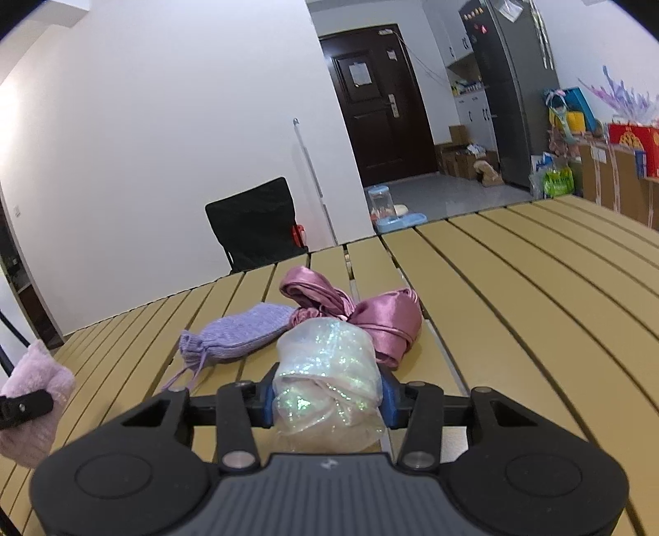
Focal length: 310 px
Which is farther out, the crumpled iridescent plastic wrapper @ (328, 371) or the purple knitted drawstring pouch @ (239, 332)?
The purple knitted drawstring pouch is more distant.
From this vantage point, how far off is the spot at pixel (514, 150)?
I'd say 2083 millimeters.
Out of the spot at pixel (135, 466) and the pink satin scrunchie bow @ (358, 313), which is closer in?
The spot at pixel (135, 466), by the look of it.
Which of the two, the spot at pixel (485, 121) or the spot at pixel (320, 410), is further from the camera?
The spot at pixel (485, 121) is deeper.
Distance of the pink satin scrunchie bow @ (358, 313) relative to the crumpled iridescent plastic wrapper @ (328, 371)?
Approximately 126 millimeters.
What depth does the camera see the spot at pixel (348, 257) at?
458 millimeters.
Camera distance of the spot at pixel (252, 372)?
Roughly 269 millimeters.
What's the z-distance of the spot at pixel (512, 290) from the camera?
Its depth is about 260 millimeters.
